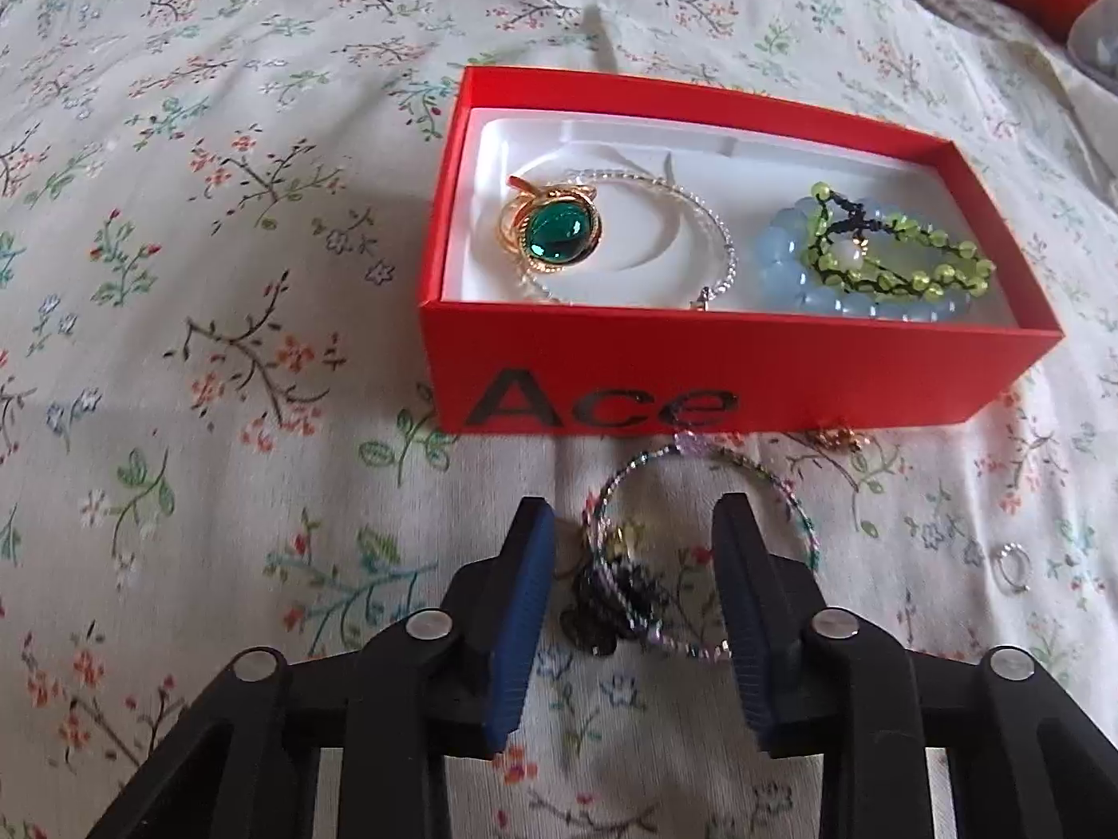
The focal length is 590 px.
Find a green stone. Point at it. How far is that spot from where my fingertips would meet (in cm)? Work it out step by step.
Where the fingertips would meet: at (639, 505), depth: about 13.1 cm
Green stone: at (556, 238), depth: about 13.9 cm
Forward = object depth - fingertip depth = 13.9 - 13.1 = 0.8 cm
Right of the fingertips: about -2.0 cm
Down from the fingertips: about -6.2 cm
Straight-line distance = sqrt(forward^2 + right^2 + down^2) = sqrt(0.8^2 + (-2.0)^2 + (-6.2)^2) = 6.6 cm
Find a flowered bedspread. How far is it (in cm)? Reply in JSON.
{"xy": [228, 86], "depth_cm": 20.9}
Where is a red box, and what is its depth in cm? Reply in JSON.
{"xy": [511, 367], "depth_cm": 12.9}
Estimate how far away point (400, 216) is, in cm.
18.8
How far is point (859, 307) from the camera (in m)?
0.153
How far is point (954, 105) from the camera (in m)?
0.387
